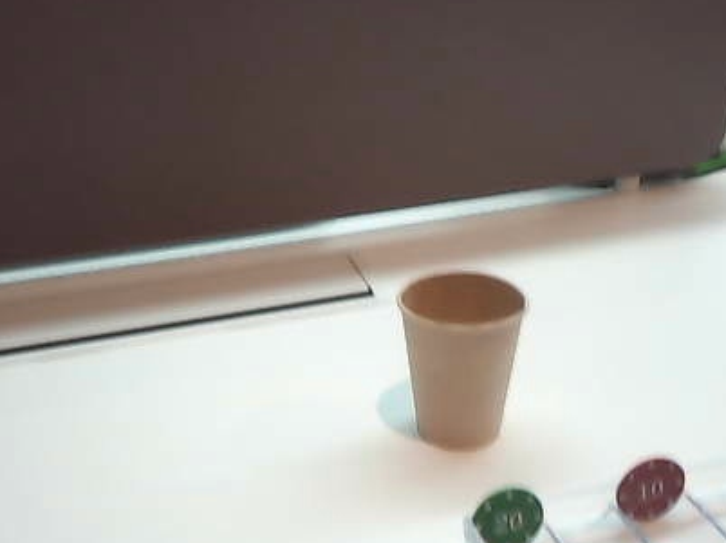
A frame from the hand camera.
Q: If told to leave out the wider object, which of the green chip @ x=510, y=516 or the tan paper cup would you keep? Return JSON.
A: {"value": "the green chip"}
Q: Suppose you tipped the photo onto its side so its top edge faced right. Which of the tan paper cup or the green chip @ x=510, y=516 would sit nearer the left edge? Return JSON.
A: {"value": "the green chip"}
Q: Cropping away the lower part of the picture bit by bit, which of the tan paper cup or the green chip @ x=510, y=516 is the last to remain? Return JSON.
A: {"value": "the tan paper cup"}
